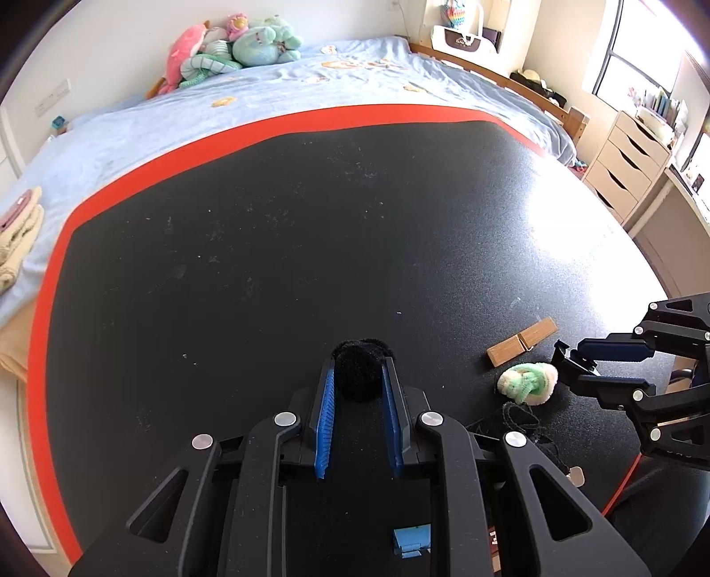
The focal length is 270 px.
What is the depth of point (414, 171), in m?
0.235
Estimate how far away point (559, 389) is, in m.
0.136
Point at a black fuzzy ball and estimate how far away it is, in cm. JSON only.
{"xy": [358, 371], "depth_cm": 11.5}
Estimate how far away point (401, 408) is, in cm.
8.3
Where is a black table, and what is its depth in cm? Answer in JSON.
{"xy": [266, 244], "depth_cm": 17.7}
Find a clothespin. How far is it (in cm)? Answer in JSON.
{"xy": [522, 342], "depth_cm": 14.4}
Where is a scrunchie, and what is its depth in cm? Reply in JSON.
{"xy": [528, 382], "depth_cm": 12.2}
